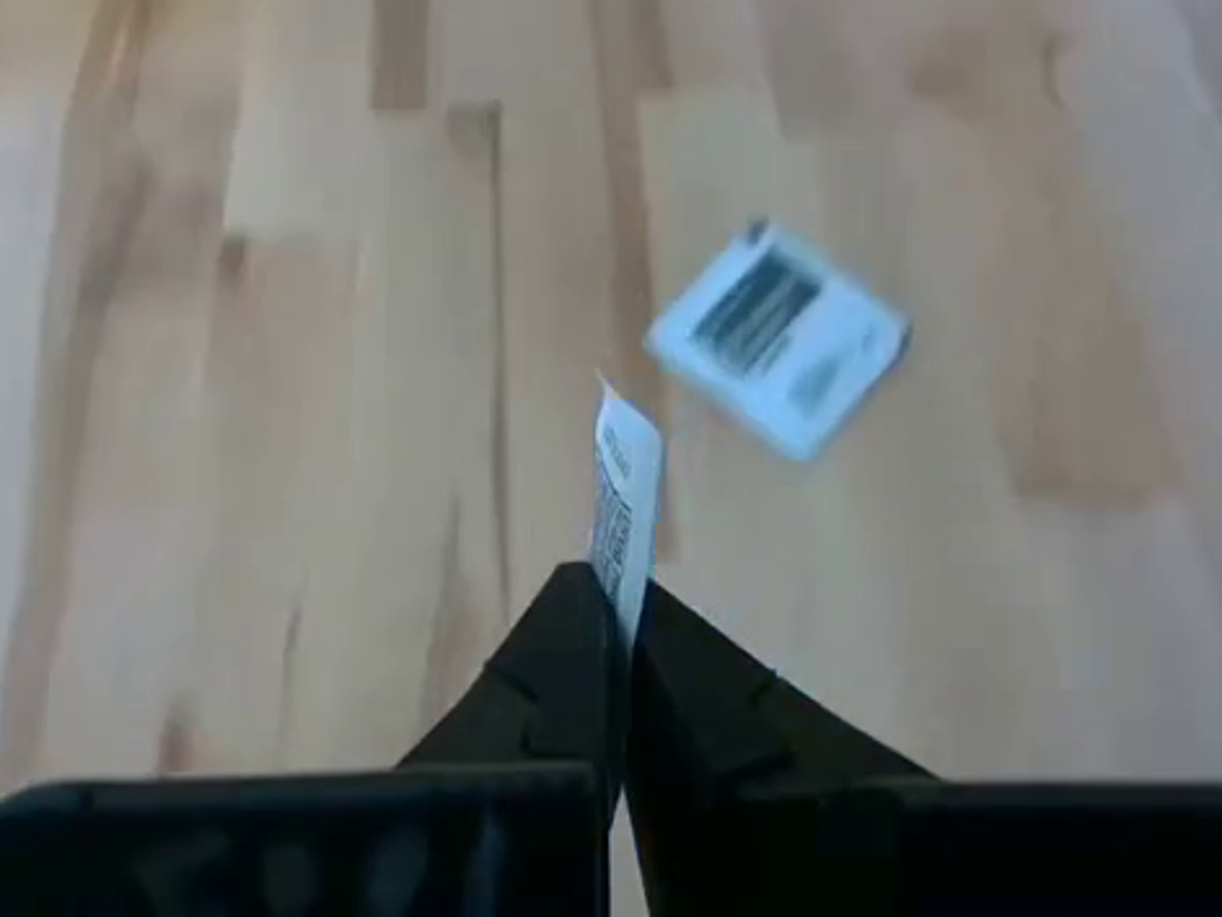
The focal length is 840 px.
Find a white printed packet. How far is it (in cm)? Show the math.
Location: (775, 335)
Endpoints: (699, 277), (861, 399)
Size in pixels = sqrt((861 - 699)^2 + (399 - 277)^2) = 203 px
Actual size: about 5.7 cm
Depth = focal length * actual size / size in pixels = 840 * 5.7 / 203 = 23.6 cm
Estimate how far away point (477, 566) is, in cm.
21.7
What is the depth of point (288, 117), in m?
0.275
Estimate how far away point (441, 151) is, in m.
0.267
